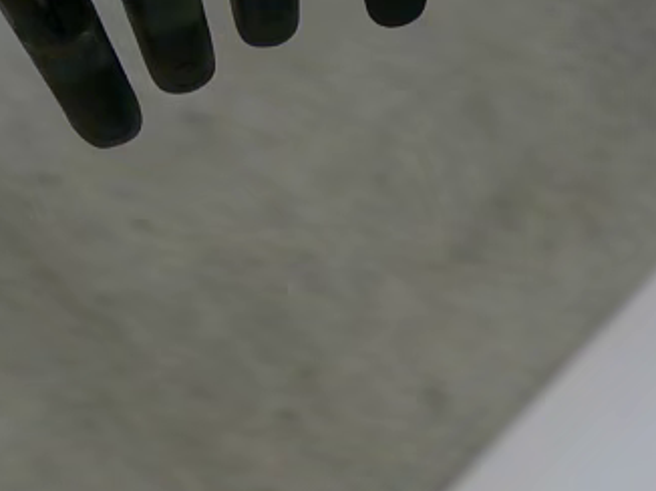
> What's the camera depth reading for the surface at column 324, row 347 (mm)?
approximately 698 mm
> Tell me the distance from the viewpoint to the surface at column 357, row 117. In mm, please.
approximately 760 mm
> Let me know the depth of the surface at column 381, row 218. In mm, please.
approximately 742 mm
